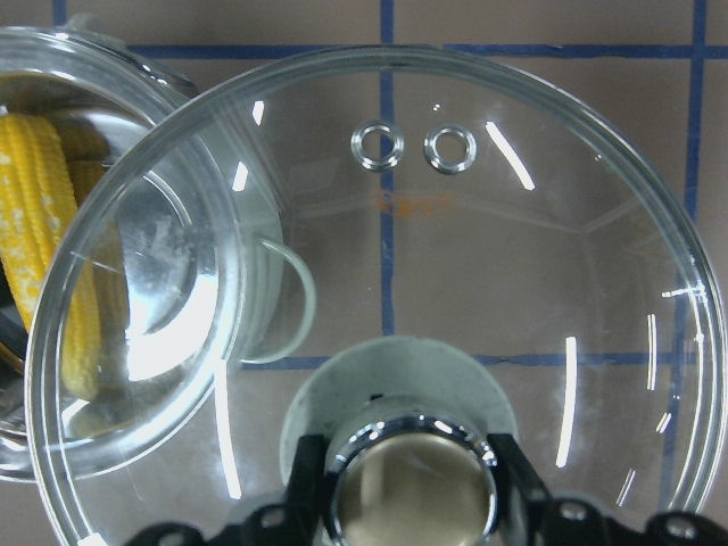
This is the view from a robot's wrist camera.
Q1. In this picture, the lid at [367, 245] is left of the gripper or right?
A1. left

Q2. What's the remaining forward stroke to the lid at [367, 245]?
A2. about 10 in

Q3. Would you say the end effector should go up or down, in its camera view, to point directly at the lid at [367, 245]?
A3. up

